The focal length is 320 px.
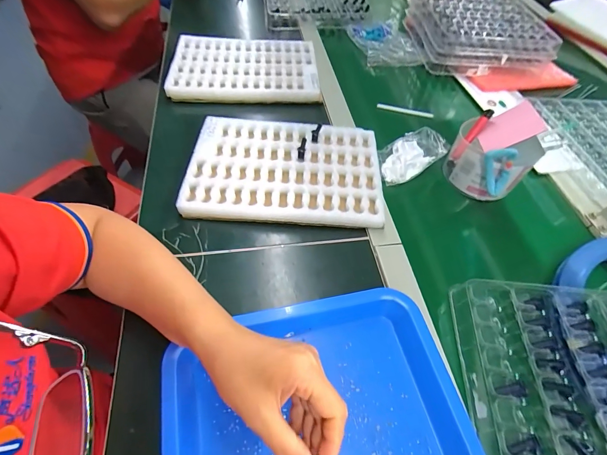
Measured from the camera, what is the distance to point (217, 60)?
0.622m

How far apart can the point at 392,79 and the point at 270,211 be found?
0.607 m

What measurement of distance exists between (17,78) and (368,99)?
0.866 metres

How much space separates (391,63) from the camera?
0.708 metres

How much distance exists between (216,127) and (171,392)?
380mm

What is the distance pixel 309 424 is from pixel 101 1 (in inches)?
35.46

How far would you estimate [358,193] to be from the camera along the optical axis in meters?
0.447

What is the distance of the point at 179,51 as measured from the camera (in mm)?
627

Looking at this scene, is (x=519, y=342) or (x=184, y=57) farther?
(x=184, y=57)

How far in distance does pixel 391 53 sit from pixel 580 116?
0.397 m

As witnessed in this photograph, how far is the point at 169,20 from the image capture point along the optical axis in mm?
831

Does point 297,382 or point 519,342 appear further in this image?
point 519,342

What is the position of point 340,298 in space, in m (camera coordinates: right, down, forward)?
(0.041, 0.078, 0.343)

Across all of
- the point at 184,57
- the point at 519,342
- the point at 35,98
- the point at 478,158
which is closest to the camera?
the point at 519,342

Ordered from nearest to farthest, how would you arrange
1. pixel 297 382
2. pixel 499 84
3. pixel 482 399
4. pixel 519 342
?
pixel 297 382 < pixel 482 399 < pixel 519 342 < pixel 499 84

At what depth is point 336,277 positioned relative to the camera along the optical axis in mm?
401

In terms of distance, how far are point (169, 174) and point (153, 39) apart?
61.2cm

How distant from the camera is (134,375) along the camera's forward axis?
30.7 centimetres

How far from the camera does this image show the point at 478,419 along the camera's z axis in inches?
11.72

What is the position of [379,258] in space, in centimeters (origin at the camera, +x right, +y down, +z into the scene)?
(10.0, 4.2, 41.7)

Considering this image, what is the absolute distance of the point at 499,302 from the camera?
0.367m

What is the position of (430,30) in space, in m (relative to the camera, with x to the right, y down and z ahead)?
(0.272, -0.418, 0.703)

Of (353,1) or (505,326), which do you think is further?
(353,1)
